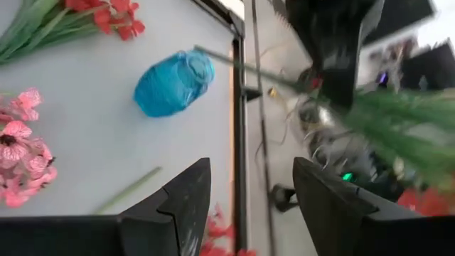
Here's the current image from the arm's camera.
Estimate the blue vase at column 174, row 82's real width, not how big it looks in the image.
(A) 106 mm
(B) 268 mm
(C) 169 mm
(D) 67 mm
D
